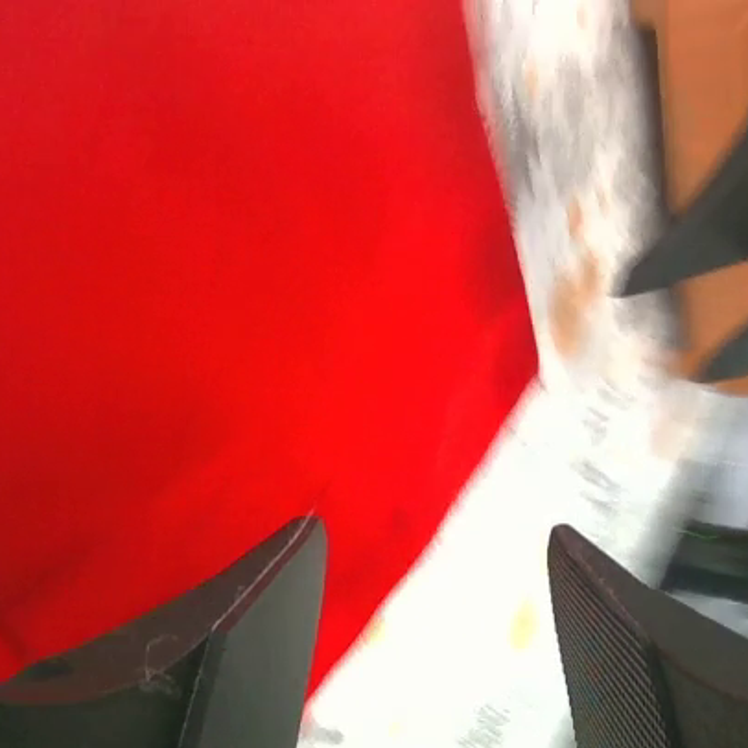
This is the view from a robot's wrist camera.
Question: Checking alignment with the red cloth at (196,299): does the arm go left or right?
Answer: left

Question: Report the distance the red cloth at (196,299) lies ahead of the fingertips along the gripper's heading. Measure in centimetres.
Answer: 7.7

